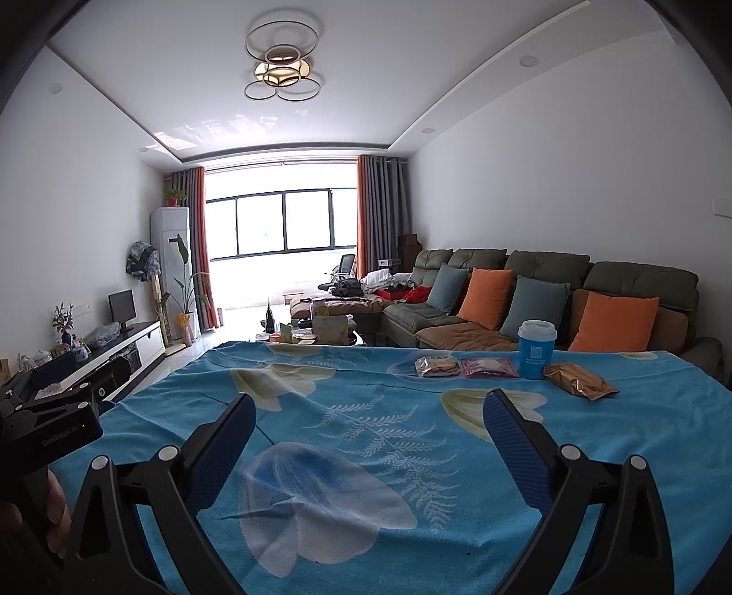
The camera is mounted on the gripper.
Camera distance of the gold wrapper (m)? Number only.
0.288
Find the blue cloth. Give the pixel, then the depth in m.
366,435, 0.265 m
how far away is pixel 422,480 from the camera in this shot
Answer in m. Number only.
0.199
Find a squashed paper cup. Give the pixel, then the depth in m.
Can't see any squashed paper cup
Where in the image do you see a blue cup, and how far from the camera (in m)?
536,350, 0.341 m
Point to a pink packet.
490,367
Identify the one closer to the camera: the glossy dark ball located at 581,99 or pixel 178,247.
Glossy dark ball not found
